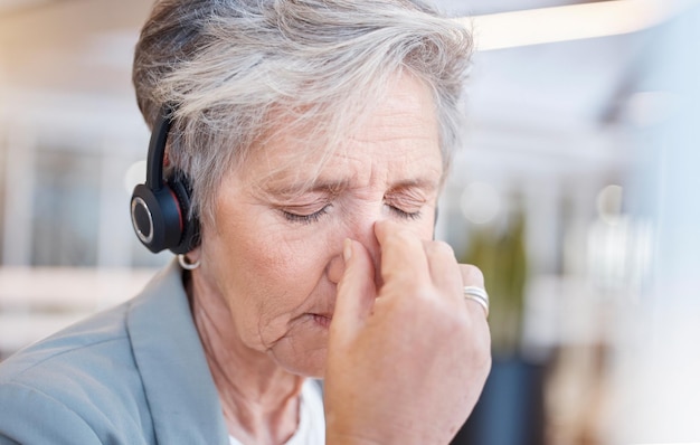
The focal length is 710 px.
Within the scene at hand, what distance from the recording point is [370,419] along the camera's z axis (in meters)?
0.78

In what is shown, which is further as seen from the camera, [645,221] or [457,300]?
[645,221]

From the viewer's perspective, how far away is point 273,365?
1.25 meters

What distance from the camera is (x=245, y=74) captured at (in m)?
1.03

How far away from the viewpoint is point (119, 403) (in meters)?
1.01

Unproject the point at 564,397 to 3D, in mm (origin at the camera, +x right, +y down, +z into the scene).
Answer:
(1547, 1264, 5133)

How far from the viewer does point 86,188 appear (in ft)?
21.7

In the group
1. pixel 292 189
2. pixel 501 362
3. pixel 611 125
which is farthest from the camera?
pixel 611 125

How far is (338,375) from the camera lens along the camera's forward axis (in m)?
0.82

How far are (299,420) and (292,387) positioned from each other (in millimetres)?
78

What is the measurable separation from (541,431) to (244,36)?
2.79 m

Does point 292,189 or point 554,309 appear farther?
point 554,309

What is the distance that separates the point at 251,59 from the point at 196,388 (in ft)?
1.66

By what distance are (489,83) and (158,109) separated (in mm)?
4966

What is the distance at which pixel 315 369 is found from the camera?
109 centimetres

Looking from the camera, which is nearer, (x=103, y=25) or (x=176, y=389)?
(x=176, y=389)

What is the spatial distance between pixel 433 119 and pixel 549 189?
7.24 m

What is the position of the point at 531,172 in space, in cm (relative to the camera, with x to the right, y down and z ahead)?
(201, -55, 784)

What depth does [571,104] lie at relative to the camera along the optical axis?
6426mm

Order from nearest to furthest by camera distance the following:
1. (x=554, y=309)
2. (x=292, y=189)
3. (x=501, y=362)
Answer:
(x=292, y=189) → (x=501, y=362) → (x=554, y=309)

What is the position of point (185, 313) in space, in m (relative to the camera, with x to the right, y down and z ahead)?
(-0.27, 0.15, 1.17)

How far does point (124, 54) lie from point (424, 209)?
14.6ft

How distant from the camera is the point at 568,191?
8.05 metres
